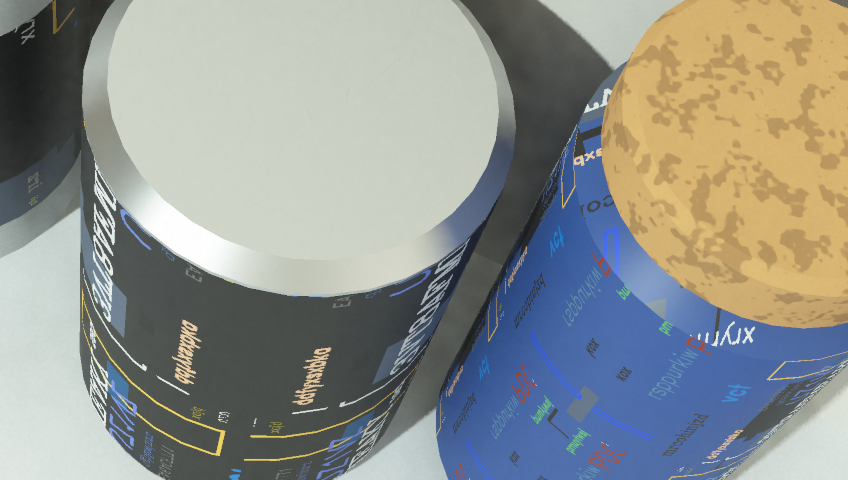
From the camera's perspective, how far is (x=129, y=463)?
0.336 m

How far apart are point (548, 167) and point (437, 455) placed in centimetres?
7.0

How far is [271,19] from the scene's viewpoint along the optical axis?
0.264 meters

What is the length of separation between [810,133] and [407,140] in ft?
0.214

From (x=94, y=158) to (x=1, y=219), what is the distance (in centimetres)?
9.7

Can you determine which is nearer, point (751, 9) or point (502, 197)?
point (751, 9)

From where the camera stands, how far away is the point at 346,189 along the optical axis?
0.825 feet

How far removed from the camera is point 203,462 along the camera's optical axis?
1.033 feet

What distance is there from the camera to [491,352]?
0.302 metres

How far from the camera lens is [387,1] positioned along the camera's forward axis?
0.889 feet

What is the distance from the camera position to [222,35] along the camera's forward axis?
0.856 feet

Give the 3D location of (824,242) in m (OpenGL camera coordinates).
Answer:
(0.060, 0.000, -0.230)

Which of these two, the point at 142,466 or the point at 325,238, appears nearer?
the point at 325,238

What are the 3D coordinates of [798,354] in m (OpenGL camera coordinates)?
(0.059, -0.018, -0.243)

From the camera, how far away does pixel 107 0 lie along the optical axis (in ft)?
1.162

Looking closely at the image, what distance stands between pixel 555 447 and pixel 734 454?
0.033 meters
